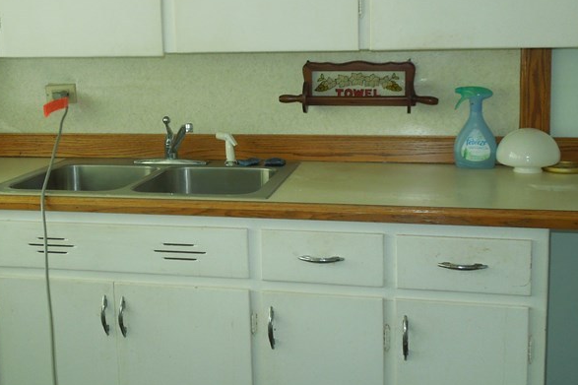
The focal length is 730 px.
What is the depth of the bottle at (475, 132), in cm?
222.9
